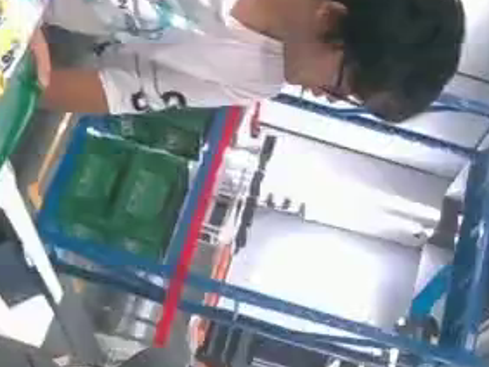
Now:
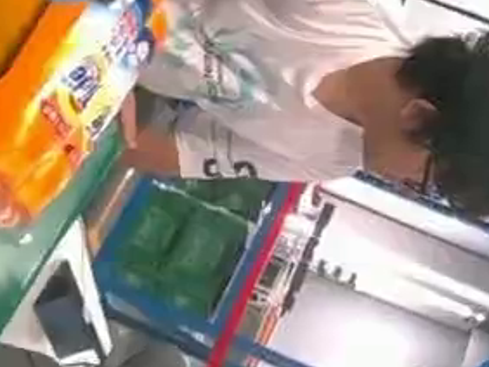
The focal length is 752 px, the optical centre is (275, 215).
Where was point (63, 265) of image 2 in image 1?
out of view
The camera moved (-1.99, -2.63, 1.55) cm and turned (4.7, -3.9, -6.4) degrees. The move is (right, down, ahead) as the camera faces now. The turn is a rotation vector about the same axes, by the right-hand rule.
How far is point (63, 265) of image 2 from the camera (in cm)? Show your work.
Match in image 1: out of view, so can't triangulate
Estimated depth ≈ 101.8 cm
